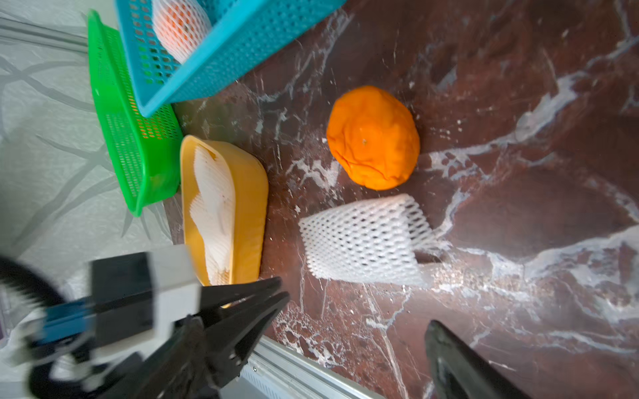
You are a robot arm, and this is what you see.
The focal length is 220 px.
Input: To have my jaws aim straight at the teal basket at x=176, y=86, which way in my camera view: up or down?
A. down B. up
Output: B.
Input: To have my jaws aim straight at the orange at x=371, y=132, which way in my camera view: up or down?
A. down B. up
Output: B.
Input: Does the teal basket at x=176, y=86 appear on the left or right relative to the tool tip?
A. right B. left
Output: B.
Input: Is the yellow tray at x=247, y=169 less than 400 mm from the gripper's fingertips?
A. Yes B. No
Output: A.
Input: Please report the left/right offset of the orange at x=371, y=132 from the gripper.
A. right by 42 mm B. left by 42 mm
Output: A.
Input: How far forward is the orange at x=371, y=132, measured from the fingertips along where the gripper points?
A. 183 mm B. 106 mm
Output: B.
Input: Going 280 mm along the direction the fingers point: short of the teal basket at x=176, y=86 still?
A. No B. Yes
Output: A.
